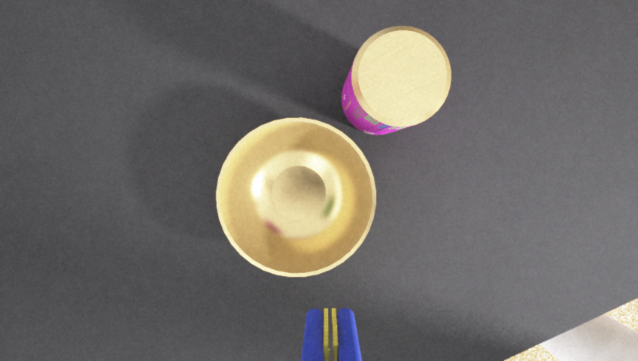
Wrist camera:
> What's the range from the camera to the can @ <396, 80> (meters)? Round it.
Close to 0.29 m.
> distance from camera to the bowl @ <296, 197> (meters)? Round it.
Depth: 0.41 m.
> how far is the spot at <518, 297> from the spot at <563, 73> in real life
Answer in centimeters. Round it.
Around 21 cm, point to point.
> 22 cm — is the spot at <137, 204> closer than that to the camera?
No.
